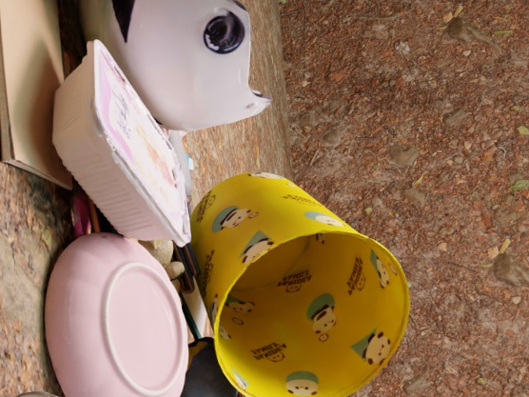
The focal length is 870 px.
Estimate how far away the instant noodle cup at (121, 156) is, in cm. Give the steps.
Edges: (65, 77), (184, 244)
Physical size ≈ 18.7 cm
Size in pixels = sqrt((184 - 65)^2 + (244 - 77)^2) = 205 px
Depth = focal length * physical size / size in pixels = 870 * 18.7 / 205 = 79.4 cm
